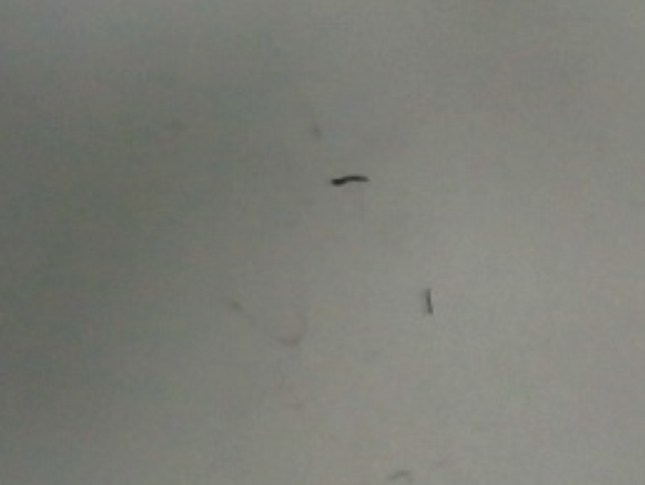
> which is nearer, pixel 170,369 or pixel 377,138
pixel 170,369
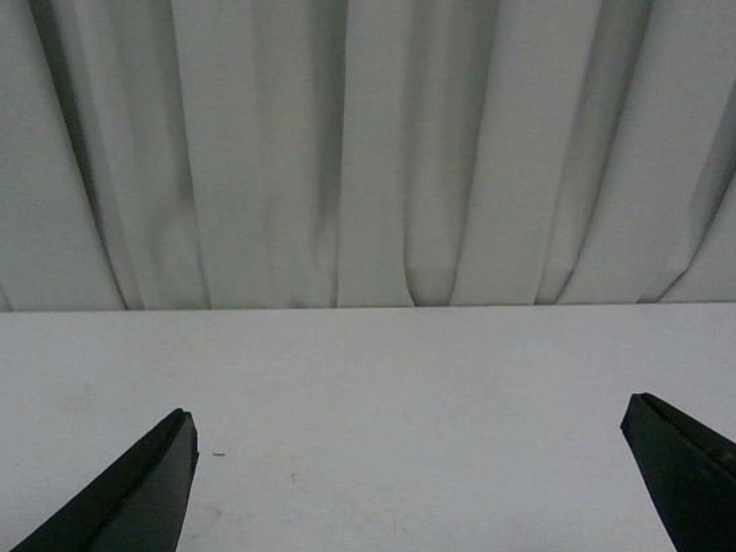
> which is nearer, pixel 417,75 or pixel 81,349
pixel 417,75
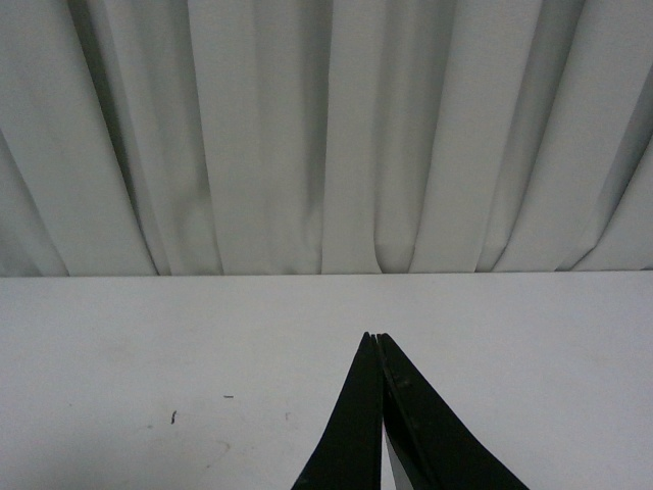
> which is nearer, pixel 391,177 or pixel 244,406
pixel 244,406
